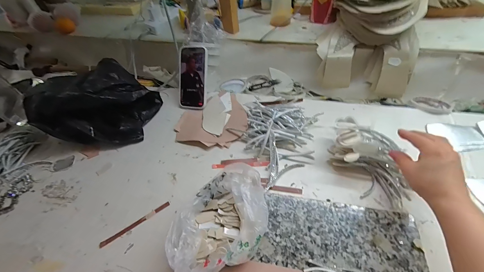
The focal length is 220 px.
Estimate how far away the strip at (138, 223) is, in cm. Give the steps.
Edge pixels: (99, 246), (169, 203)
Actual span across the line of sight ≈ 16.3 cm
Span in the image = √((169 − 99)² + (246 − 203)²) = 82 px
Distance = focal length × actual span / span in the image = 220 × 16.3 / 82 = 43.7 cm
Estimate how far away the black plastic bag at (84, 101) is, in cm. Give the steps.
Edge pixels: (23, 101), (162, 101)
Actual span across the line of sight ≈ 36.8 cm
Span in the image = 162 − 23 = 139 px
Distance = focal length × actual span / span in the image = 220 × 36.8 / 139 = 58.2 cm
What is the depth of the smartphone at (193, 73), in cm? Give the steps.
Edge pixels: (194, 46), (191, 108)
Actual span across the line of sight ≈ 17.4 cm
Span in the image = √((194 − 191)² + (108 − 46)²) = 62 px
Distance = focal length × actual span / span in the image = 220 × 17.4 / 62 = 61.7 cm
